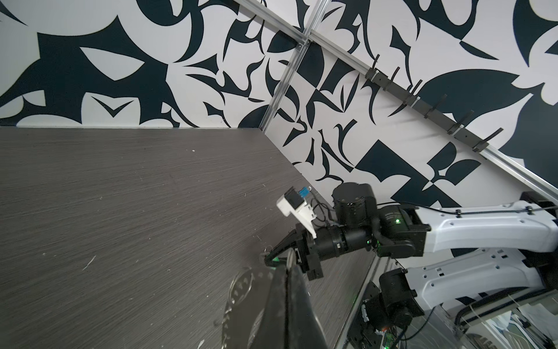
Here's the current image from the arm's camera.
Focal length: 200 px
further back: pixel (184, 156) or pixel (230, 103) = pixel (230, 103)
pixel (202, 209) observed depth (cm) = 48.2
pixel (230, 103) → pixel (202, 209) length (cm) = 45.8
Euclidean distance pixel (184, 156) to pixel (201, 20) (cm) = 35.7
